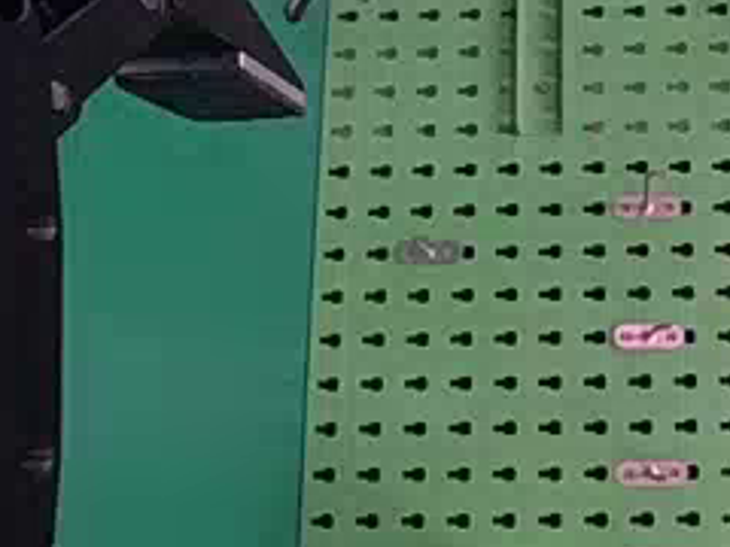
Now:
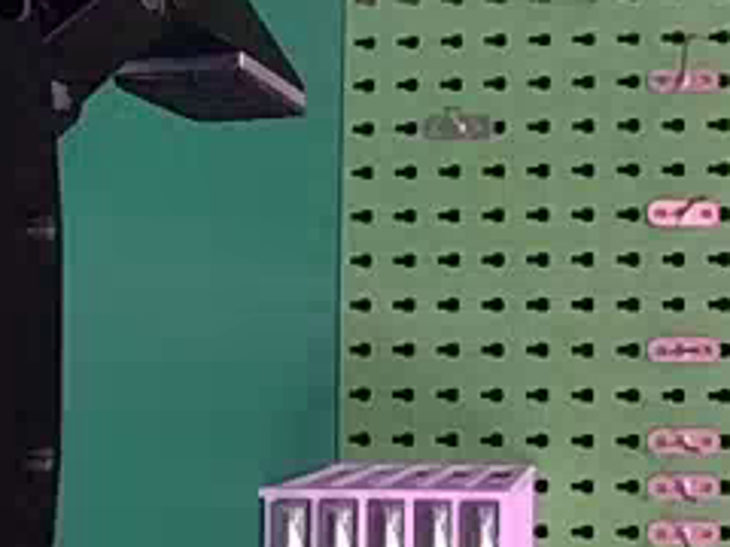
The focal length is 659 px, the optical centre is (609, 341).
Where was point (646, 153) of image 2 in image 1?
[612, 277]
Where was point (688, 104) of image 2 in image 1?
[653, 230]
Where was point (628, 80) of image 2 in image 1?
[593, 207]
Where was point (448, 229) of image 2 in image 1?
[416, 352]
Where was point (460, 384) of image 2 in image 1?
[425, 510]
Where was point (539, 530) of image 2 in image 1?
out of view
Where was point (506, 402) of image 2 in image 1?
[472, 528]
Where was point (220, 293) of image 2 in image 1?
[177, 438]
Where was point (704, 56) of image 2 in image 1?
[666, 184]
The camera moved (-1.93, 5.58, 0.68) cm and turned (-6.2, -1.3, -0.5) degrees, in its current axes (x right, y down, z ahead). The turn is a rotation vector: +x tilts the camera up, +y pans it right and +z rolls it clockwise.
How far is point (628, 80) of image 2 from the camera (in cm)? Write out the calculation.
In image 1: (593, 207)
Lens distortion: small
With the camera's turn undone = (593, 207) rotated by (6.2, 1.3, 0.5) degrees = (609, 131)
Shift in y = 131 - 80 = 51 px
Pixels from centre = 131 - 341 = -210 px
Depth = (focal length · move down - pixels from centre · move ahead) / shift = (659 · 5.58 - (-210) · 0.68) / 51 = (3677.22 - (-142.8)) / 51 = 3820.02 / 51 = 74.9 cm
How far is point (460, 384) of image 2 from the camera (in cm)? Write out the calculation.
In image 1: (425, 510)
Lens distortion: small
With the camera's turn undone = (425, 510) rotated by (6.2, 1.3, 0.5) degrees = (444, 434)
Shift in y = 434 - 384 = 50 px
Pixels from centre = 434 - 341 = 93 px
Depth = (focal length · move down - pixels from centre · move ahead) / shift = (659 · 5.58 - 93 · 0.68) / 50 = (3677.22 - 63.24) / 50 = 3613.98 / 50 = 72.3 cm
